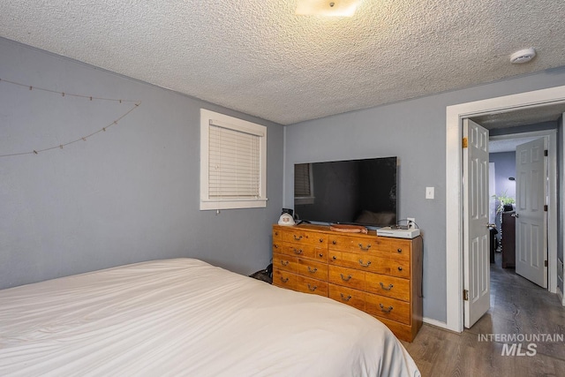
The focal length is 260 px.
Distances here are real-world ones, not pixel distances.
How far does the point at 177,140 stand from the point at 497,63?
2680 mm

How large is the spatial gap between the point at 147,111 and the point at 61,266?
4.41 feet

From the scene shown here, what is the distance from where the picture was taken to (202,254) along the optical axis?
264cm

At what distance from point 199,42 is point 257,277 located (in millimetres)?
2539

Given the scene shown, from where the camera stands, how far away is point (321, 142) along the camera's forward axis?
3.29 meters

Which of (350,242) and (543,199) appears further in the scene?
(543,199)

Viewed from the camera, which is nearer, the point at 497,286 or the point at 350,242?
the point at 350,242

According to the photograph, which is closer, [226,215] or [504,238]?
[226,215]

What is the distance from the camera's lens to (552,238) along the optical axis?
3.20 meters

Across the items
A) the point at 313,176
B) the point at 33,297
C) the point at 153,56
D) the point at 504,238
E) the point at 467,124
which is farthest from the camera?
the point at 504,238

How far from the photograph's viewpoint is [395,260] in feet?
7.28

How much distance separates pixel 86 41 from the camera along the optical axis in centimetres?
162

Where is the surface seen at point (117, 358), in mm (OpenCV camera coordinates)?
(-556, 572, 861)

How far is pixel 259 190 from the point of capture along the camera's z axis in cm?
328

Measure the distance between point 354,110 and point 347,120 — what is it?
0.14 metres

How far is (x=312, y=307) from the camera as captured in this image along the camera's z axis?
1207 mm

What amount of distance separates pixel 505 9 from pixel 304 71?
1198 millimetres

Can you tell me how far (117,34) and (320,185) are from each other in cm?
231

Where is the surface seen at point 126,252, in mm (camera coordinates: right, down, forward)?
(-1262, 522, 2066)

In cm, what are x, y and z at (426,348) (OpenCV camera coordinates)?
(118, 131, 209)

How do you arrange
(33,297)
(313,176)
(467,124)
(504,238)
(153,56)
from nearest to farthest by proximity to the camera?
(33,297) < (153,56) < (467,124) < (313,176) < (504,238)

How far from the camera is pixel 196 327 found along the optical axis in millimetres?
1034

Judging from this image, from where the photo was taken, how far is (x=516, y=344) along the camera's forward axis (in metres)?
2.12
